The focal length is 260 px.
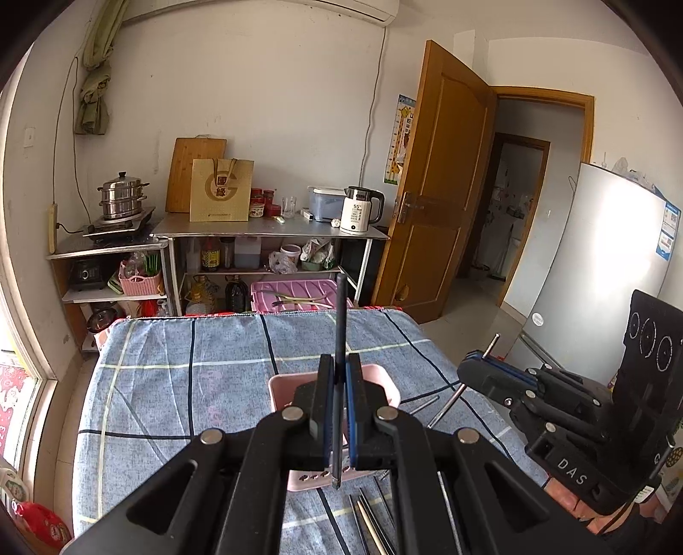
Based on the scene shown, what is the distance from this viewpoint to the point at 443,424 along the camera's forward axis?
0.40m

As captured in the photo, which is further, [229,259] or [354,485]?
[229,259]

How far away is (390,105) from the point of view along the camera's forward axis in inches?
56.09

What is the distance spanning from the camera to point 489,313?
8.120 ft

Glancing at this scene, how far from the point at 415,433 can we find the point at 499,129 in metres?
3.54

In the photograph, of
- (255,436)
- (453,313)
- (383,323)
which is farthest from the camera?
(453,313)

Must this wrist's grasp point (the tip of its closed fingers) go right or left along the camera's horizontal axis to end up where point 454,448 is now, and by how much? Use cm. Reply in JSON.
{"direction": "right", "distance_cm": 3.5}

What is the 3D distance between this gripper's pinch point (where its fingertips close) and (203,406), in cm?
34.5

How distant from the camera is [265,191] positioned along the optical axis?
1434 mm

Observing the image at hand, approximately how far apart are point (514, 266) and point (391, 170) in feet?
6.09

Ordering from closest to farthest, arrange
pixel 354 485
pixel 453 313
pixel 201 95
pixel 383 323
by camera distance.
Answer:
pixel 354 485
pixel 383 323
pixel 201 95
pixel 453 313

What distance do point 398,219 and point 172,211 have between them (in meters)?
1.28

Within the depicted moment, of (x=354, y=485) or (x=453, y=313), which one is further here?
(x=453, y=313)

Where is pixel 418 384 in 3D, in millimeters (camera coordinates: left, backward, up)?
(-163, -492, -182)

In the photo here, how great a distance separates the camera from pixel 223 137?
3.910 feet

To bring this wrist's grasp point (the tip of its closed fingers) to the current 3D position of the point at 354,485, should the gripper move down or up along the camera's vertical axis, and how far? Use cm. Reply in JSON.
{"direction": "down", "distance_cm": 23.1}

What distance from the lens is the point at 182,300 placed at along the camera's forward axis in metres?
1.24

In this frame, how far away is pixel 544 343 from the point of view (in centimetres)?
80.4

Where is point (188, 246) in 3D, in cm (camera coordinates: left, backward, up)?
(82.4, -127.7, 26.2)

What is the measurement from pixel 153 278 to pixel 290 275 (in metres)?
0.84

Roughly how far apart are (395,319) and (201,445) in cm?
66.4

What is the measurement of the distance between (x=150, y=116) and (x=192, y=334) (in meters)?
1.38

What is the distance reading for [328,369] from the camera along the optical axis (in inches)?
4.24

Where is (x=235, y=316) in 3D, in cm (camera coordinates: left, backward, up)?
(23.4, -57.3, -5.1)

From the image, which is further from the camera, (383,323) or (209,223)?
(209,223)

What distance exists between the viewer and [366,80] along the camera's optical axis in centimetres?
128.0

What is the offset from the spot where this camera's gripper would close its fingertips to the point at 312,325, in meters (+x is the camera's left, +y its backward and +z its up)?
(0.058, -0.473, -0.038)
